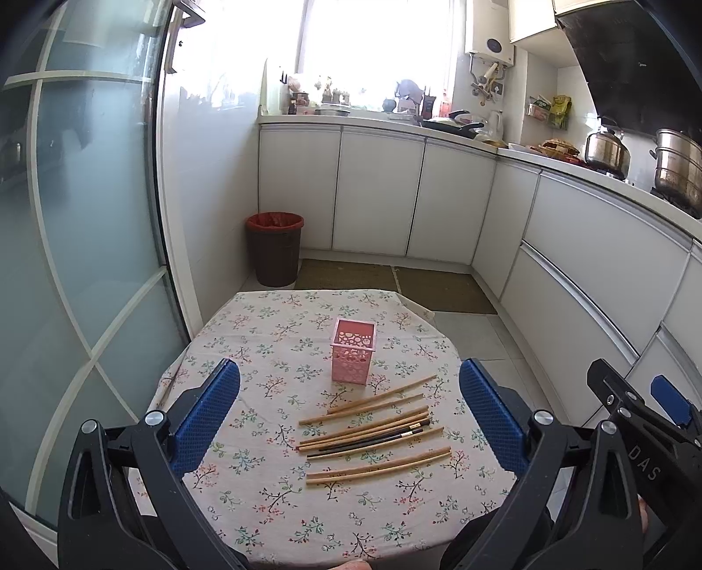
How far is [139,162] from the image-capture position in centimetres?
31.5

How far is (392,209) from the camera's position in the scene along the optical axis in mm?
1308

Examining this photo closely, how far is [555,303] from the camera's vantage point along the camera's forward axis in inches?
29.40

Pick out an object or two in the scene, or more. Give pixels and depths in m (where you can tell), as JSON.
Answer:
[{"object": "pink perforated holder", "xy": [353, 356], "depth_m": 0.456}, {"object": "chopsticks", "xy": [373, 428], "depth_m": 0.411}, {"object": "tabletop", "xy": [246, 517]}]

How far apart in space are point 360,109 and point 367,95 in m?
0.136

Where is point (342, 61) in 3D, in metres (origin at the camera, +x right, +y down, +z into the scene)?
(-0.062, -1.549, 1.374)

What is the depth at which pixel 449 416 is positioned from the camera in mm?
436

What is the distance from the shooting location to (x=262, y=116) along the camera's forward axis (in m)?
1.035

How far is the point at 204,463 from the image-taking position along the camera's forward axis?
30.6 centimetres

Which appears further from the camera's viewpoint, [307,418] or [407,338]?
[407,338]

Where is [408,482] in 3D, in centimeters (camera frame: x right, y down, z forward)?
(8.7, 29.7, 32.6)

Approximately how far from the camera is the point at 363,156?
3.827 feet

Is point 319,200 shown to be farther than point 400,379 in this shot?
Yes

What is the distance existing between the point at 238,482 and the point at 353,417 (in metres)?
0.225

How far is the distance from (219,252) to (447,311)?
1000 mm

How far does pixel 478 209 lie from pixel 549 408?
102.9 cm

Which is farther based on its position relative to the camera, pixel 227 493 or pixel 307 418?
pixel 307 418

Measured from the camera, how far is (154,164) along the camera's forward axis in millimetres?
341
